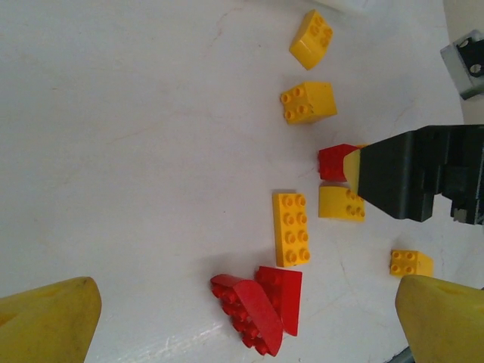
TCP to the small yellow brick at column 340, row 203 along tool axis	0.19 m.
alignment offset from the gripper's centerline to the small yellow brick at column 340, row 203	0.09 m right / 0.08 m down.
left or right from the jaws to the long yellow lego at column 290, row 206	Right.
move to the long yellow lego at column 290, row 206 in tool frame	0.04 m right / 0.06 m down / 0.16 m forward.
